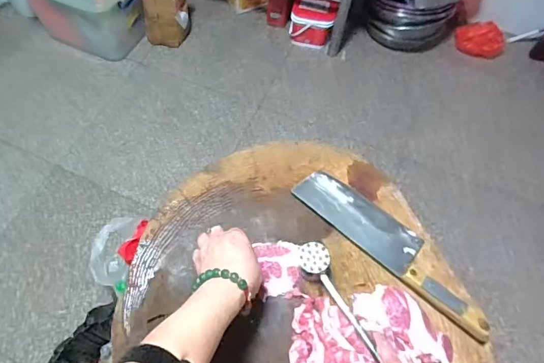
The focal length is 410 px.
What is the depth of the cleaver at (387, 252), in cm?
56.1
